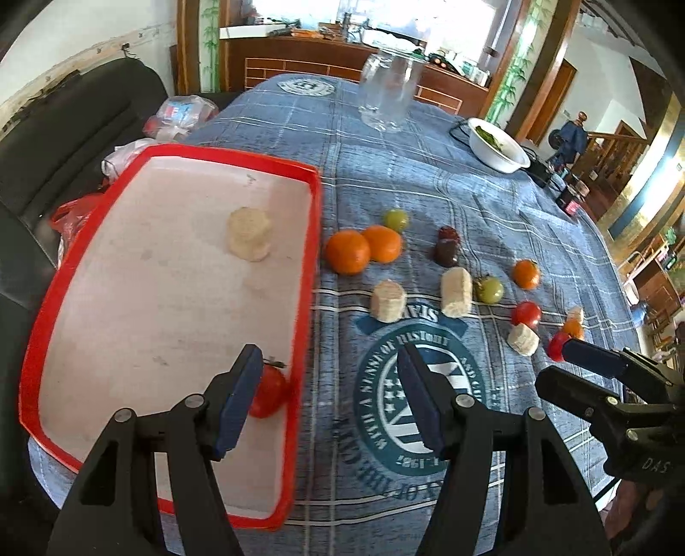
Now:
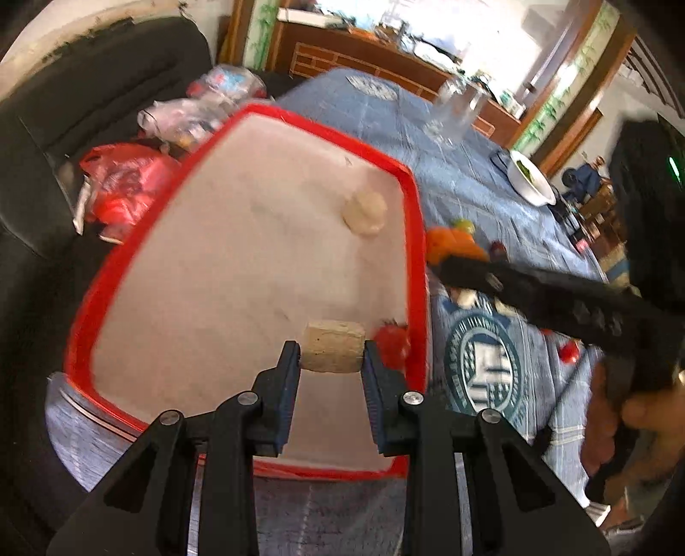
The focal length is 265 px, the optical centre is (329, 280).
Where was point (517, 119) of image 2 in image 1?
[483, 87]
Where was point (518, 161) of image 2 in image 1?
[477, 128]
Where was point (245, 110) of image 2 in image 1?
[144, 154]
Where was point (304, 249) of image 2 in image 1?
[186, 289]
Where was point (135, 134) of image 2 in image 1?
[101, 182]
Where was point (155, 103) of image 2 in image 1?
[115, 148]
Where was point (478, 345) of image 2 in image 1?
hidden
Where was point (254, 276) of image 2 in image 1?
[141, 325]
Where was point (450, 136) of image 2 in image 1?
[391, 118]
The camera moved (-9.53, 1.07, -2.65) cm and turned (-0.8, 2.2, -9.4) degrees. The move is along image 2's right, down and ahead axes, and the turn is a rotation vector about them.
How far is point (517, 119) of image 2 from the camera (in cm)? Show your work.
Same point in image 1: (483, 87)
Lens distortion: too large to triangulate
Estimated depth ≈ 81.7 cm
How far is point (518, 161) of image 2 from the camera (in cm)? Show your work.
Same point in image 1: (477, 128)
Lens distortion: too large to triangulate
Estimated depth ≈ 42.3 cm
